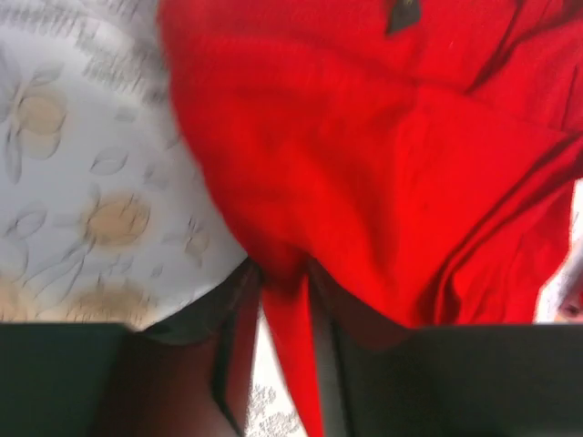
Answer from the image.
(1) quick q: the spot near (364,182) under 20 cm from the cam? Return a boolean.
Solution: true
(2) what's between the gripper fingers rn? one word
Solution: Fabric
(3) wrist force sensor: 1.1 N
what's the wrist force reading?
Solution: 1.1 N
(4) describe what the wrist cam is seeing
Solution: Dark gripper fingers are at a piece of bright red cloth lying on a white surface with a tan and grey floral pattern.
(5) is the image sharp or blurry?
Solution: It's blurry, with soft edges throughout the frame.
